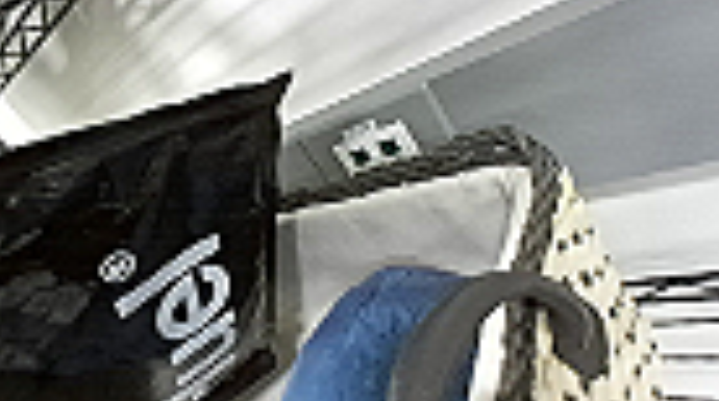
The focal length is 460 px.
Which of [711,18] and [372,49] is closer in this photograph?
[711,18]

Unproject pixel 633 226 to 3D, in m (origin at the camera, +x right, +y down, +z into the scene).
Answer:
(0.224, 0.022, 0.393)

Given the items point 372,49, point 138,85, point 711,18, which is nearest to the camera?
point 711,18

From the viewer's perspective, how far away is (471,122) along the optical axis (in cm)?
32.9

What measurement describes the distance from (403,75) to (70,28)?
38.2 centimetres

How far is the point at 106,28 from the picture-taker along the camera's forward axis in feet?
1.516

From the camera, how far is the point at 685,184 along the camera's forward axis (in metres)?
0.358

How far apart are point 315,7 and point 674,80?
0.246 meters

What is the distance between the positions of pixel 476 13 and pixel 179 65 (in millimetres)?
295

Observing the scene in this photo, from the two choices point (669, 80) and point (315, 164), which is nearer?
point (669, 80)

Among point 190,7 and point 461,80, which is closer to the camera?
point 461,80

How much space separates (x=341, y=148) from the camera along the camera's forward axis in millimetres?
383

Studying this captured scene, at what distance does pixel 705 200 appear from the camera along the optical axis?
0.359m

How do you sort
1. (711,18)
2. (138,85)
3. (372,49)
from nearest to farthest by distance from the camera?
(711,18) < (372,49) < (138,85)

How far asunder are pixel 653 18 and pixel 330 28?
0.216 m

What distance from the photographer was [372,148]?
0.369 meters

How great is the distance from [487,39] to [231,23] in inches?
8.71

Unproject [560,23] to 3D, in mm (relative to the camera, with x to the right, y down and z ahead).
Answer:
(112, -100, 270)

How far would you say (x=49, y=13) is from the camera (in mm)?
440

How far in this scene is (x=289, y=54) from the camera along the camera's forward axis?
15.77 inches

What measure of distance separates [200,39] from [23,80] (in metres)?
0.326

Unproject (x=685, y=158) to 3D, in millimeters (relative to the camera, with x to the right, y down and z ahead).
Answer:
(199, -25, 297)

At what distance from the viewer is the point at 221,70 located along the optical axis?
44.0cm
